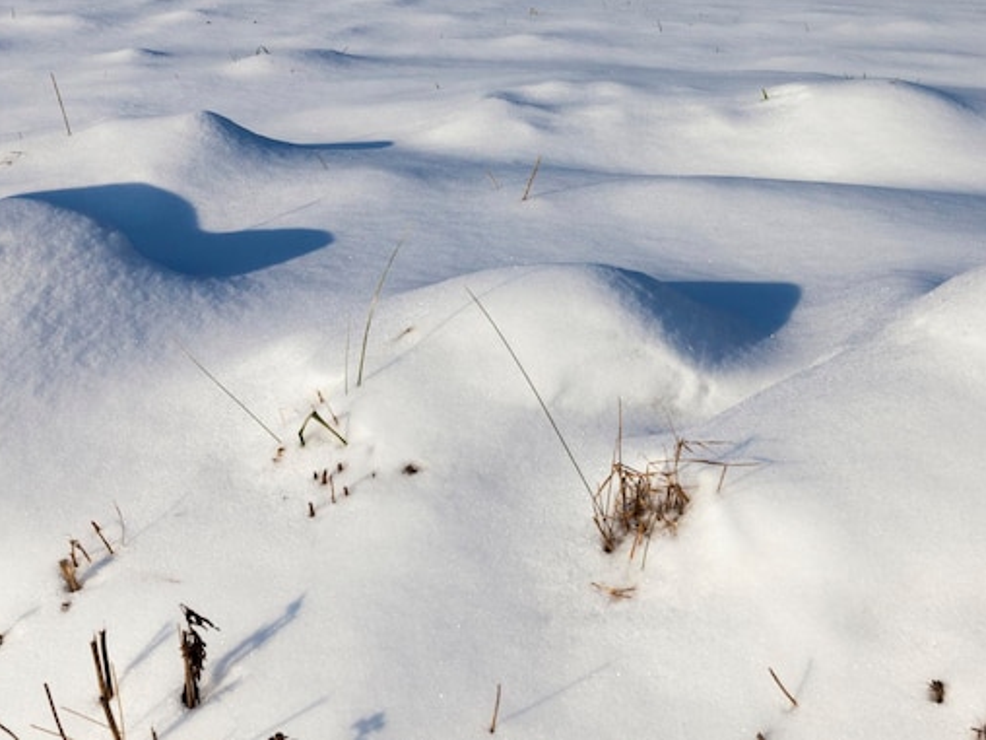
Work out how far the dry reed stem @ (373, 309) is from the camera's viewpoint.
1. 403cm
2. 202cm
2
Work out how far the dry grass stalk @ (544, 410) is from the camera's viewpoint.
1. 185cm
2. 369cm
1
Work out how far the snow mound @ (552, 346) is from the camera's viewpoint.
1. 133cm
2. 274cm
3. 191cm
3
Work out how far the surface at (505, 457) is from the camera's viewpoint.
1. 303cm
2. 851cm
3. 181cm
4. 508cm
3
